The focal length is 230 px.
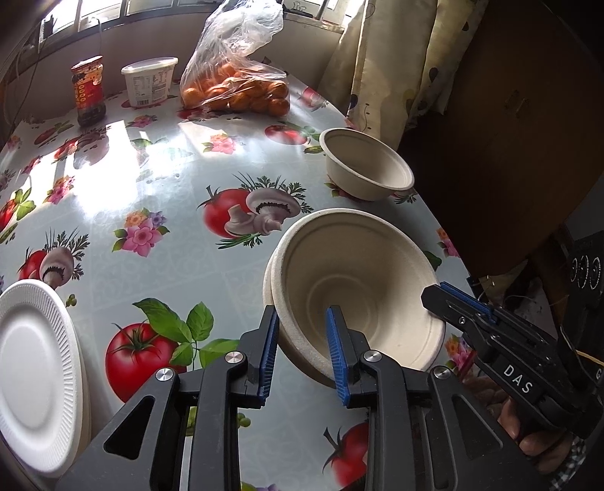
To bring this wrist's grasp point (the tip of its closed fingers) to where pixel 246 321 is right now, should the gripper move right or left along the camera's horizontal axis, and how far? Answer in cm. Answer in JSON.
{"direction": "left", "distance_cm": 4.1}

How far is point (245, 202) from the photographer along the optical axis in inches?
9.19

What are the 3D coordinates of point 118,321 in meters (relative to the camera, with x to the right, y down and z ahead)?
(-0.142, 0.054, 0.134)

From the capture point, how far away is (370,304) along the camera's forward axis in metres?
0.188

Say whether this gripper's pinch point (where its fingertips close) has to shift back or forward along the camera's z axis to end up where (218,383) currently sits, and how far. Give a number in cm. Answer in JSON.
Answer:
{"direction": "back", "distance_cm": 6.6}

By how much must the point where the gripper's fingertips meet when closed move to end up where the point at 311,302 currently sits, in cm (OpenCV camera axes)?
(0.9, 0.2, 3.9)

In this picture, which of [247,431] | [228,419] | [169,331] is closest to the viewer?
[228,419]

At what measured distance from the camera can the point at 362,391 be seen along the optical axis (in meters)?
0.065

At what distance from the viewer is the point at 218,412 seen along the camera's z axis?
5.2 cm

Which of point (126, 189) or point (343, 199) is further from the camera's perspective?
point (343, 199)

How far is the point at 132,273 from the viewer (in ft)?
0.519

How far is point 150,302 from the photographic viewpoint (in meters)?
0.152

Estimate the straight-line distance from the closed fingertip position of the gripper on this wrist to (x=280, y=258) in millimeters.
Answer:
34

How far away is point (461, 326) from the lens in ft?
0.383

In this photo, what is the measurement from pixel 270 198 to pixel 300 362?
0.182m

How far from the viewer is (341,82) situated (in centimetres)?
56.8

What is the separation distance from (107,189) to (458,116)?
3.490 feet

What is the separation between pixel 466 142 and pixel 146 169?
99.2 centimetres

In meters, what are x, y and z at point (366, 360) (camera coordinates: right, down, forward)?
(0.024, 0.039, 0.075)

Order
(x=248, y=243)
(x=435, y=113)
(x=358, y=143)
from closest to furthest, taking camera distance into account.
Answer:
(x=248, y=243)
(x=358, y=143)
(x=435, y=113)

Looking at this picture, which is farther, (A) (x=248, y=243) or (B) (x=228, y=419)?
(A) (x=248, y=243)

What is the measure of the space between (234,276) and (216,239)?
4.1 cm

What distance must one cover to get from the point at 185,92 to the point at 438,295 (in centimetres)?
45.4

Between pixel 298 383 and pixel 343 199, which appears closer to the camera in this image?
pixel 298 383

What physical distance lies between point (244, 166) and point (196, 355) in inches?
8.58

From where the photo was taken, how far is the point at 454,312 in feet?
0.405

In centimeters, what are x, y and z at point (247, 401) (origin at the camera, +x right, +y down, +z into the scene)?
(-1.8, 5.1, 6.6)
